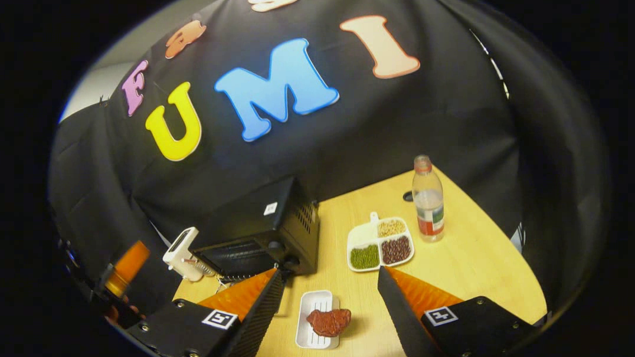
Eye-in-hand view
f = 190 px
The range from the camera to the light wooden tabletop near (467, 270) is 9.2 inches.
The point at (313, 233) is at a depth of 19.5 inches.
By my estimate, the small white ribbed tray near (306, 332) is 9.7 inches from the camera.
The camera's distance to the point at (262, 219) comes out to 15.5 inches.
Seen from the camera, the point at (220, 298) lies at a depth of 3.3 inches.
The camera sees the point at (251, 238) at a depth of 14.1 inches.
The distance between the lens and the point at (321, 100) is 20.4 inches.
